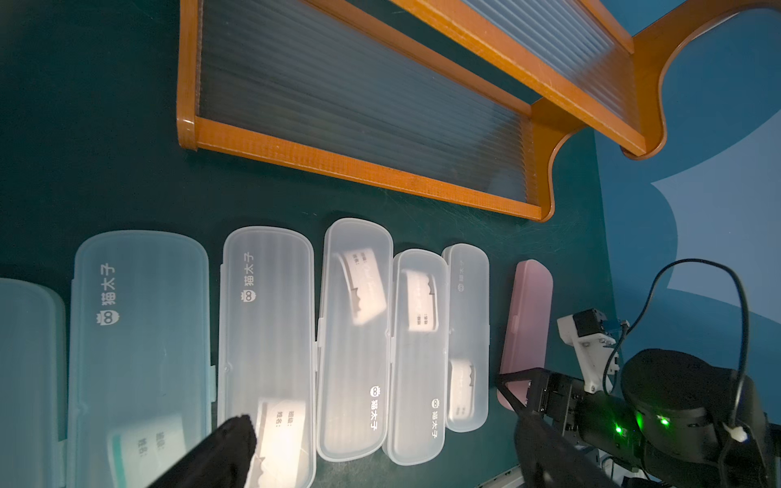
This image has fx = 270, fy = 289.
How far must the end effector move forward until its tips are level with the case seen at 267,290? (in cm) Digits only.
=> 13.0
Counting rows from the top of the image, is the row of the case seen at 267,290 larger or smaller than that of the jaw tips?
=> smaller
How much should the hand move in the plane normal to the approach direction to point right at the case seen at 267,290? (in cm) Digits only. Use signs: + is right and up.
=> [-10.0, -3.8]
